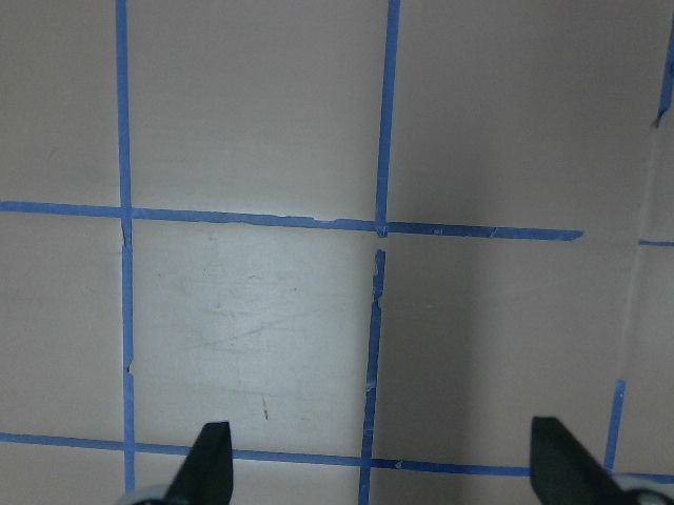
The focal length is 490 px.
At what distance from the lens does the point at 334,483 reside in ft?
1.63

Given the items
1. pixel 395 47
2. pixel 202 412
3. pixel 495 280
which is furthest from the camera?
pixel 202 412

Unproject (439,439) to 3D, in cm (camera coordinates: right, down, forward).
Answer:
(9.9, 18.4, 48.7)

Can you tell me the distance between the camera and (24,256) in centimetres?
47.0

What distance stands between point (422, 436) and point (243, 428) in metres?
0.18

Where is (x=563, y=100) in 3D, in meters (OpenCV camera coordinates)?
(0.198, -0.137, 0.432)

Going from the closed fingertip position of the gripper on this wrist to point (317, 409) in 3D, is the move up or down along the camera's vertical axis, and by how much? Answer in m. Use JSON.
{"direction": "down", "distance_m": 0.097}

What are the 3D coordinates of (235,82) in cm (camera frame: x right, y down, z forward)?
(-9.4, -15.4, 43.8)

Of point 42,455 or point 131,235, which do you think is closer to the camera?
point 131,235

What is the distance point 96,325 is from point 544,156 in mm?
454

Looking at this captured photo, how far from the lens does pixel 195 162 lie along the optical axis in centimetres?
45.1

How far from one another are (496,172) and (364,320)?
0.603 feet

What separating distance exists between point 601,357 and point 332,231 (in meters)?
0.28

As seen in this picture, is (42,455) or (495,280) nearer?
(495,280)

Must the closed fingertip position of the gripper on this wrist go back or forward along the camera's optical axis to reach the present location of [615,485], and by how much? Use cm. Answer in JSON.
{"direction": "back", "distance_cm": 4.8}

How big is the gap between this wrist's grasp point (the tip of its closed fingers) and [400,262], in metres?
0.31

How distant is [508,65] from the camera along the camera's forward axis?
42.9 cm

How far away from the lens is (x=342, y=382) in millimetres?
480

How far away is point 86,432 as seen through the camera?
49.7 cm

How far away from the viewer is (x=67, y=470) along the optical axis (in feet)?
1.66

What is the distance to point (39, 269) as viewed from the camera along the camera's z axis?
47.1 cm

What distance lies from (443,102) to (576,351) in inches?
10.54

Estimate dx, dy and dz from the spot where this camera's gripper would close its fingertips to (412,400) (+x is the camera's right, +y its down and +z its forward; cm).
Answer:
(5.9, 8.6, 32.1)

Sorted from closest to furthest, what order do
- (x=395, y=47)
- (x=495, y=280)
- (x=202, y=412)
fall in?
(x=395, y=47)
(x=495, y=280)
(x=202, y=412)

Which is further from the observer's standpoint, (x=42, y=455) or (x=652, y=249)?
(x=42, y=455)

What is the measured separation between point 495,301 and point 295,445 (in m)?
0.24

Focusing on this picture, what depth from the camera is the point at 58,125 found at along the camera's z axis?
17.67 inches
